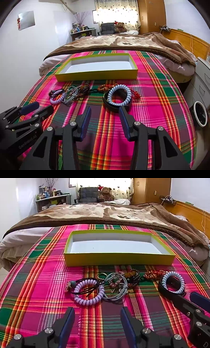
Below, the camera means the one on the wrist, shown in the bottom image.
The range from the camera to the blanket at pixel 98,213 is 99 cm.
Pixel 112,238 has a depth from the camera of 36 cm.
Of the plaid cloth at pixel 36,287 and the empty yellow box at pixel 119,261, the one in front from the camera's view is the plaid cloth.
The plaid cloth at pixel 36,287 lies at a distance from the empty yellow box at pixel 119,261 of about 18 cm.
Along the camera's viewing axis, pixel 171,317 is 15 cm out.
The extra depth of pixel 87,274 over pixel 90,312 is 7 cm.
